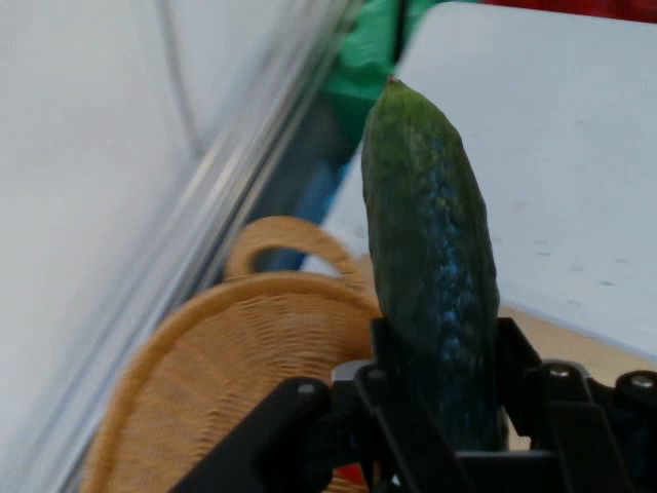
Question: I want to know how far pixel (99, 243) is from the camera.
A. 66cm
B. 111cm
C. 184cm
D. 40cm
Answer: A. 66cm

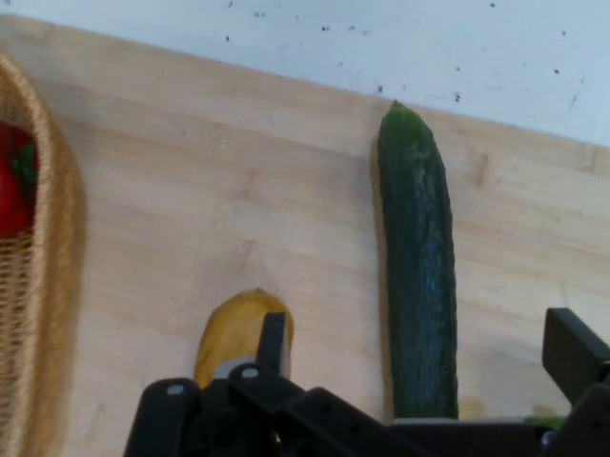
Question: I want to know how far pixel (65, 93) is from the camera.
A. 22cm
B. 11cm
C. 43cm
D. 6cm
Answer: C. 43cm

